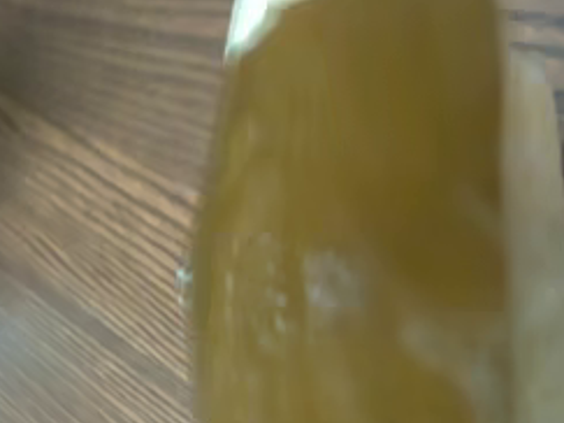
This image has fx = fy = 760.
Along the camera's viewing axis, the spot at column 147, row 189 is 30 cm out.
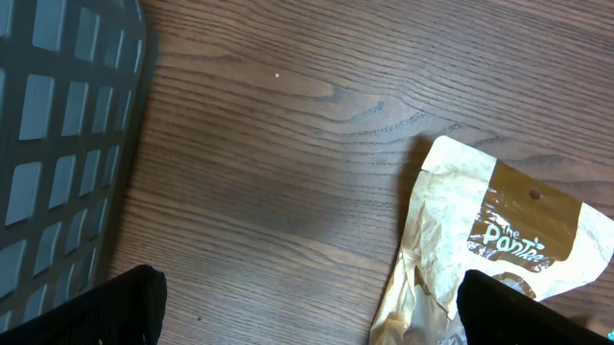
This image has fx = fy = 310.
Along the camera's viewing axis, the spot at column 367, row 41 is 23 cm out.
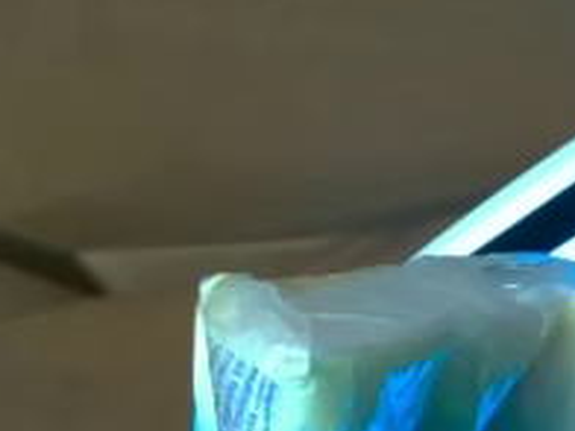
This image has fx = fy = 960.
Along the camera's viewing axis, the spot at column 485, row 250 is 15 cm out.
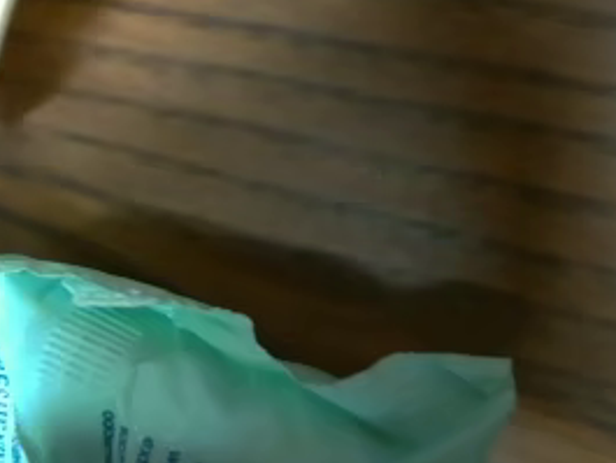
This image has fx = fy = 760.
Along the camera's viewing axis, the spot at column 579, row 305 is 9 cm out.
